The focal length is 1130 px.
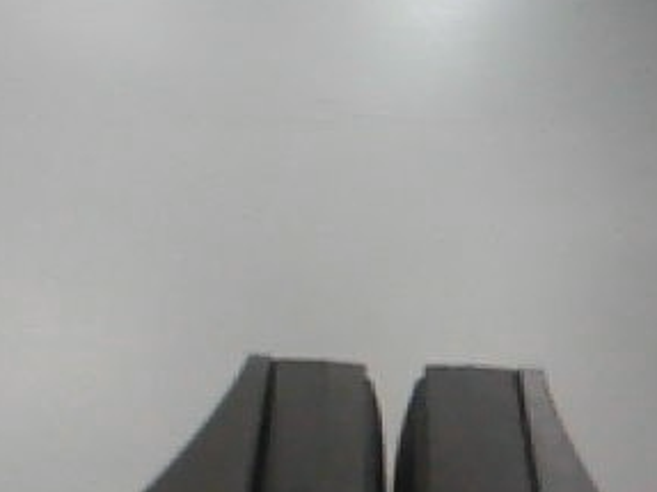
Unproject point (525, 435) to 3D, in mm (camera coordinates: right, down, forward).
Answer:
(20, 19, 115)

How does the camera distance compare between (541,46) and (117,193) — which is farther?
(541,46)

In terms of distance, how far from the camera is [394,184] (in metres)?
1.57

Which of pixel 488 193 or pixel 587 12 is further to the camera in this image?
pixel 587 12

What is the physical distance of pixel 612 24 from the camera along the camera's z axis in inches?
75.48

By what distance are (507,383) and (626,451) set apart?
126.4 centimetres

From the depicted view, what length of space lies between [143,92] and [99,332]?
43.2 centimetres

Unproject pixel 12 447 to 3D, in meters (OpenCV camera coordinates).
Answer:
(-0.335, 0.213, 1.228)

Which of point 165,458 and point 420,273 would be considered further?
point 420,273

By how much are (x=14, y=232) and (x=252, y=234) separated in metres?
0.30

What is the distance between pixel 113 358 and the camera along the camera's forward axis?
4.332 feet

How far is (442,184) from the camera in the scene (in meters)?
1.59

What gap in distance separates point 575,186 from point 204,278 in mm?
567

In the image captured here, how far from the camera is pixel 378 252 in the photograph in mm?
1482

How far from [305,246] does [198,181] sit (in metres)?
0.18

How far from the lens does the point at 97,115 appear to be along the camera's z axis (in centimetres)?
158.2

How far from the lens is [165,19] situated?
1.75m

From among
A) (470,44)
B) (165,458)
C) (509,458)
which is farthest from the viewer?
(470,44)

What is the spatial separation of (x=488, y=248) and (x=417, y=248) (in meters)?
0.10

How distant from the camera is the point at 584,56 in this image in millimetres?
1848

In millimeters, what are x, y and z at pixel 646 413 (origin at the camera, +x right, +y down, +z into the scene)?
(384, 202, 1368)

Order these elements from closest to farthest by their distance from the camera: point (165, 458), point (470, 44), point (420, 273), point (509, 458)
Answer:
point (509, 458), point (165, 458), point (420, 273), point (470, 44)

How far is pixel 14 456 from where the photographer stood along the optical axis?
122.2 centimetres
